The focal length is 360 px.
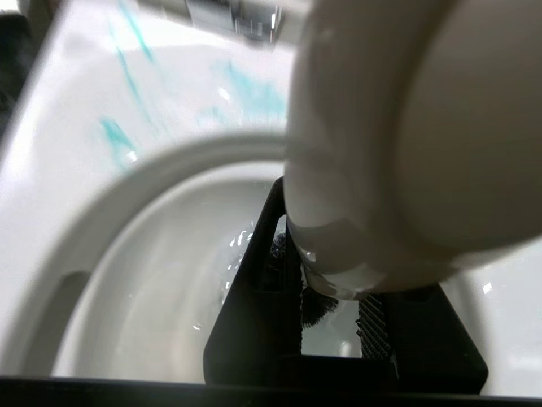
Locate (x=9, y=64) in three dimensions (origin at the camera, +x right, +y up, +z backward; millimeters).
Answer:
(-333, 178, -480)

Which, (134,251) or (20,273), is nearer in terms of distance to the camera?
(20,273)

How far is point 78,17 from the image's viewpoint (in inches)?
9.66

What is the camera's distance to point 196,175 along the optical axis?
0.900 feet

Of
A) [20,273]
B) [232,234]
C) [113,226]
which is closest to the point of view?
[20,273]

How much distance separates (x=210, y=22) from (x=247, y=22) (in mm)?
26

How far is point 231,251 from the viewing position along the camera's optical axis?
364mm

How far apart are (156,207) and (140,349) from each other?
135 millimetres

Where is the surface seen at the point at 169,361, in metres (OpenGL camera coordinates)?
(-0.094, -0.146, -0.342)

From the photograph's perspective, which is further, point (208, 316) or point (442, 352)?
point (208, 316)

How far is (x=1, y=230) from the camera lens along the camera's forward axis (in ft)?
0.749

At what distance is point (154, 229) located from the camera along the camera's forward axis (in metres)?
0.300

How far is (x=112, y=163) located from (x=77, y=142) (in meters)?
0.027

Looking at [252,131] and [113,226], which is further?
[113,226]

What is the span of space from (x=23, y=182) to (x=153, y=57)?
0.368 feet

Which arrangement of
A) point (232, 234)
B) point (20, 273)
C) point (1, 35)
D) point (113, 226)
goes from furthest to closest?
point (1, 35) → point (232, 234) → point (113, 226) → point (20, 273)

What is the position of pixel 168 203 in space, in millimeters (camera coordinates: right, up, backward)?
(-80, 0, -291)

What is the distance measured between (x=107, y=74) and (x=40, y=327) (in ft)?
0.553

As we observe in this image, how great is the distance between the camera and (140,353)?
1.073 feet

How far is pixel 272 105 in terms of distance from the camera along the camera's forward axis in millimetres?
226

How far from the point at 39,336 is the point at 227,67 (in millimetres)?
211

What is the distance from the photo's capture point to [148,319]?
0.330 metres

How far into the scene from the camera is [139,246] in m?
0.299
